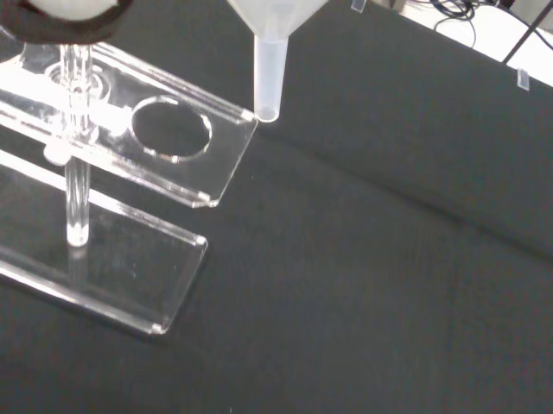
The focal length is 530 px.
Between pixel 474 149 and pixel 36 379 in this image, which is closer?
pixel 36 379

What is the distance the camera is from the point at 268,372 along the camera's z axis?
438mm

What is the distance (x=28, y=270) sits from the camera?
1.378ft

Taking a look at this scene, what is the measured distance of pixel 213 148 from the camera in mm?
303

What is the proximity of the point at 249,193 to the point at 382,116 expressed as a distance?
22.5cm

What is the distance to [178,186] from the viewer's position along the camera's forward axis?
11.21 inches

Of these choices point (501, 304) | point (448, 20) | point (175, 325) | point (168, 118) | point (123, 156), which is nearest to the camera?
point (123, 156)

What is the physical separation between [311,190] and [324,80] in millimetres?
174

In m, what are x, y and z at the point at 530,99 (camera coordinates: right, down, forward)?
(0.366, -0.159, 0.778)

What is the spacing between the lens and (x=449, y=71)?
0.752m

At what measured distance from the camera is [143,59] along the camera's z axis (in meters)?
0.583

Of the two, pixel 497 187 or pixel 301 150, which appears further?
pixel 497 187

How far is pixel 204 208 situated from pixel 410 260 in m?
0.219

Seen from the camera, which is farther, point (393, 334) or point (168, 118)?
point (393, 334)

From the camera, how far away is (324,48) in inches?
27.21

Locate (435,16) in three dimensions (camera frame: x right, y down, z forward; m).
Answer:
(0.673, -0.829, 2.299)

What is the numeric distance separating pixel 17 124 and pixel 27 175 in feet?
0.668

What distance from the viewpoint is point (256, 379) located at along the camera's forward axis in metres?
0.432

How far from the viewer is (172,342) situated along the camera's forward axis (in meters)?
0.426

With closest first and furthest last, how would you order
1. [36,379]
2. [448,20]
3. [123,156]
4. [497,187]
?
[123,156] < [36,379] < [497,187] < [448,20]

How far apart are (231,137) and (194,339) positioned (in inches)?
7.75

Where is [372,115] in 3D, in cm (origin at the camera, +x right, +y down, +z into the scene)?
(11.5, -11.5, 65.1)

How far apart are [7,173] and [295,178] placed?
0.884ft
